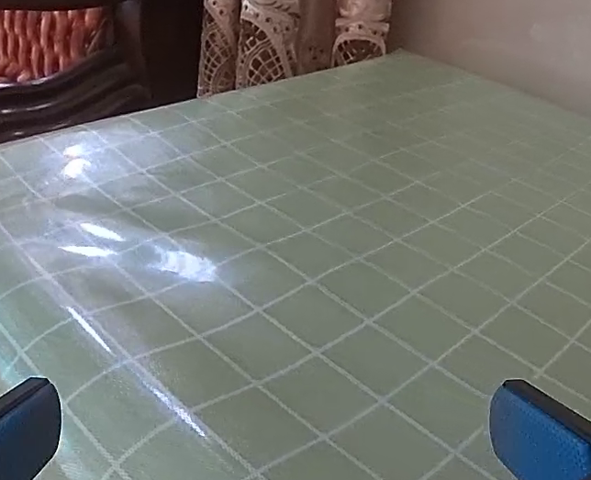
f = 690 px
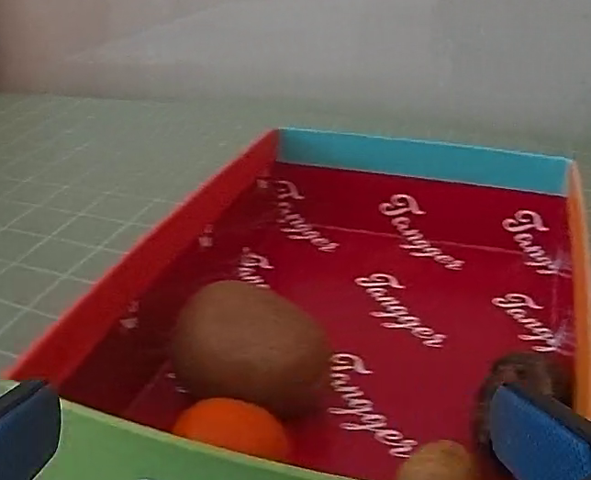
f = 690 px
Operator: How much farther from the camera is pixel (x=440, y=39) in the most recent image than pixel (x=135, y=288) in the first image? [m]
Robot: 0.252
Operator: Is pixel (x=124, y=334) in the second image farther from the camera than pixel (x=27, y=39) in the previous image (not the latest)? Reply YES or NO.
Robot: NO.
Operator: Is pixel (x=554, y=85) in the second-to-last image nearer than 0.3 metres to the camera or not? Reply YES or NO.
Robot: NO.
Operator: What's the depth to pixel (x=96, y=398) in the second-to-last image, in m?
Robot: 0.246
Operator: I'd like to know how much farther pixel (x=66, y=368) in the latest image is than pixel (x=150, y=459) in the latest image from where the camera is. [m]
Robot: 0.042
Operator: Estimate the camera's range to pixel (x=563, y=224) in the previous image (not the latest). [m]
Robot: 0.407
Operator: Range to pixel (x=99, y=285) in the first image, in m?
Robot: 0.308
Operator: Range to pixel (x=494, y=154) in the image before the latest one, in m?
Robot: 0.492
